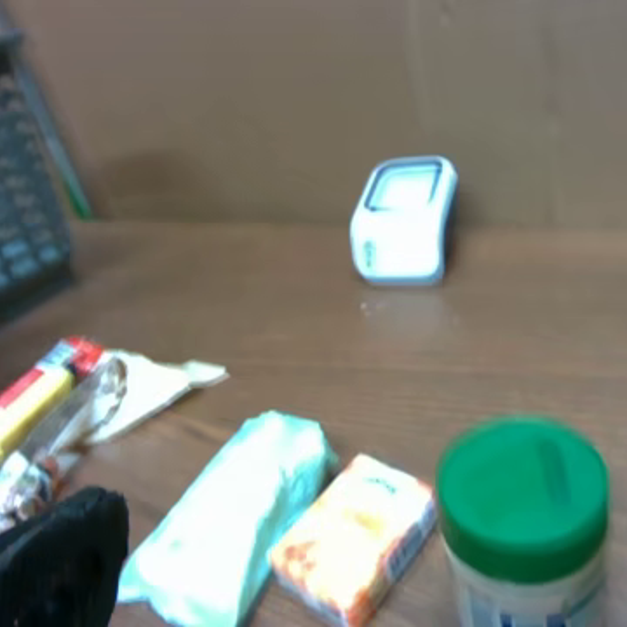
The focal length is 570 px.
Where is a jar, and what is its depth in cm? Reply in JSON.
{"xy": [521, 490], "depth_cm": 20.8}
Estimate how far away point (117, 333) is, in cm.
56.8
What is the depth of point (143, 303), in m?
0.619
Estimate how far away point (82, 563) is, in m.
0.083
